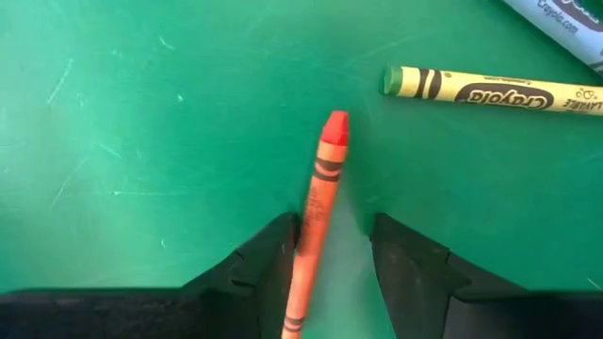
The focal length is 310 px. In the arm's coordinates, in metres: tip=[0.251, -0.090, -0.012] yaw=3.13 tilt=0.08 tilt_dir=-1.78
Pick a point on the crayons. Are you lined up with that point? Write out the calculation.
Crayons: at (316, 197)
Where the gripper would land: (332, 225)
Gap right in the picture: about -0.007 m
Gap up in the picture: about 0.015 m
Picture right, in the arm's axes = (cos(yaw), sin(yaw)) = (cos(3.13), sin(3.13)) = (-1.000, 0.012)
Picture up, in the arm's axes = (-sin(yaw), cos(yaw)) = (-0.012, -1.000)
Move = gap right * picture right + gap up * picture up = -0.007 * (-1.000, 0.012) + 0.015 * (-0.012, -1.000) = (0.007, -0.015) m
Target = tip + move = (0.251, -0.090) + (0.007, -0.015) = (0.258, -0.105) m
Distance to move = sqrt(0.007^2 + (-0.015)^2) = 0.017 m
Lined up (within 0.02 m)? 0.017 < 0.02, so yes
